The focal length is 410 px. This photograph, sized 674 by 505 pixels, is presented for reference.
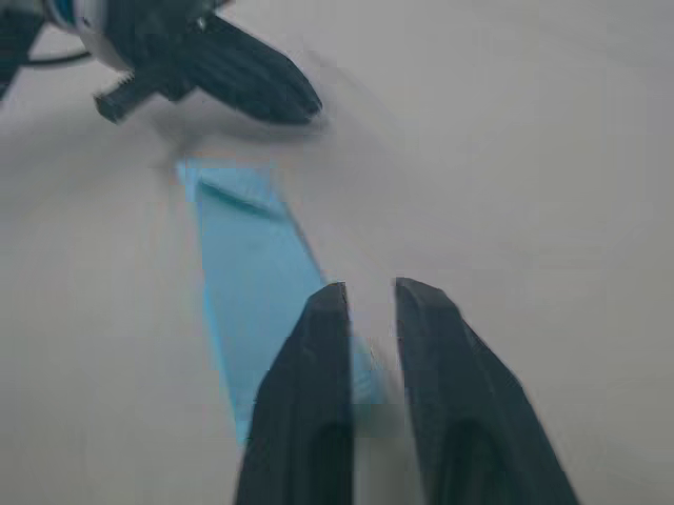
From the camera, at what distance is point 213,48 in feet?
0.663

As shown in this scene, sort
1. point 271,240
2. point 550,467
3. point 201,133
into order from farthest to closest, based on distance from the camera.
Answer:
point 201,133 → point 271,240 → point 550,467

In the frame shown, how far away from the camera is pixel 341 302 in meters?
0.083

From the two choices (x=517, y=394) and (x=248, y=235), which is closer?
(x=517, y=394)

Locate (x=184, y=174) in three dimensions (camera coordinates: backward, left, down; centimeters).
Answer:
(-21.9, 8.2, -4.0)

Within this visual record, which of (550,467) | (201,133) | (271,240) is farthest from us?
(201,133)

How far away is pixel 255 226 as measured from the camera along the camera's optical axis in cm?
18.1

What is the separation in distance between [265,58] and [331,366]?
18.2 cm

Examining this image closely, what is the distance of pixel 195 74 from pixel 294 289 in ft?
0.412

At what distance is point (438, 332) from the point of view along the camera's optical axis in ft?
0.239

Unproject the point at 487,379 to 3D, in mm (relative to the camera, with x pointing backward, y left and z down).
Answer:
(-67, -24, 21)

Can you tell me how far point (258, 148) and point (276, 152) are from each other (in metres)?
0.011

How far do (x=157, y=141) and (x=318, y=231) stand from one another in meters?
0.129

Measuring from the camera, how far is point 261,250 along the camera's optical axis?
0.172 m

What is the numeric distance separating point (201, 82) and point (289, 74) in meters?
0.044

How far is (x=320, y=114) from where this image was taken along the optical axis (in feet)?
0.799

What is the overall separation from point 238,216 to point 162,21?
100 mm

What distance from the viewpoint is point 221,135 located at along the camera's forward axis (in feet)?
0.792

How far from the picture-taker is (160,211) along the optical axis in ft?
0.692

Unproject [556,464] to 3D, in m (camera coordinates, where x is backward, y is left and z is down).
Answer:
(-0.059, -0.031, 0.031)

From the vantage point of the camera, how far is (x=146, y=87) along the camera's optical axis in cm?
20.3

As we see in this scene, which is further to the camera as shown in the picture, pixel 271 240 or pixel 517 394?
pixel 271 240
